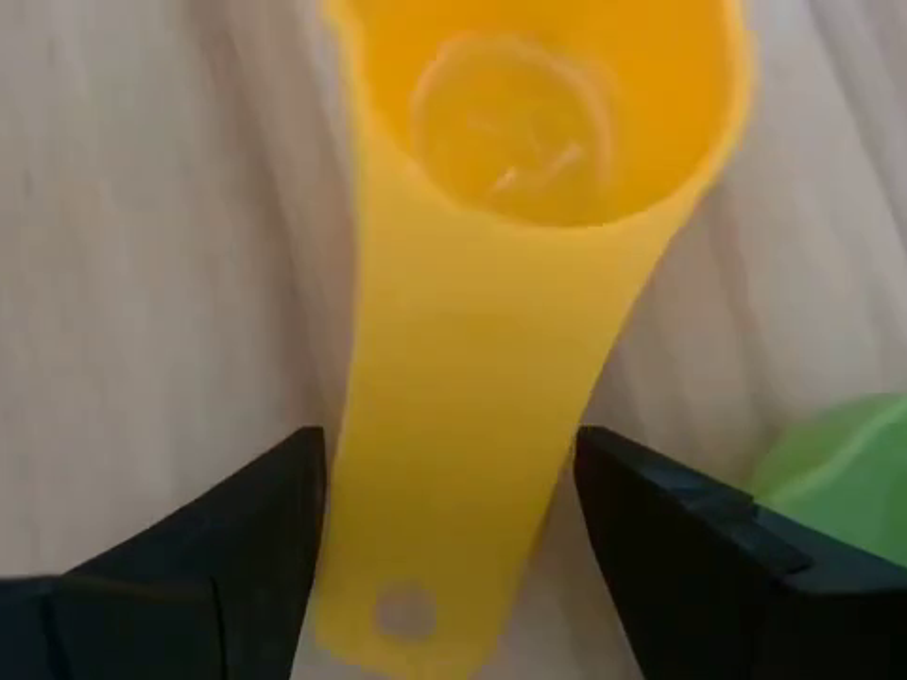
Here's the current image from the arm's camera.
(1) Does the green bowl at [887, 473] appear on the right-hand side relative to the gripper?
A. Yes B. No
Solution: A
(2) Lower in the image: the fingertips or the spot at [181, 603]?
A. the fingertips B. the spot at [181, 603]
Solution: B
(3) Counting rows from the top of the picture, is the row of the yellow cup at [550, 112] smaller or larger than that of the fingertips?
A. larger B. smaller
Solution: B
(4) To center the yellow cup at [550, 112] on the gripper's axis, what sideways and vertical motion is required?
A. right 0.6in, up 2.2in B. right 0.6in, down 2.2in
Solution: A
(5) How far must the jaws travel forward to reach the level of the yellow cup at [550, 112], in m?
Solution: 0.020m.
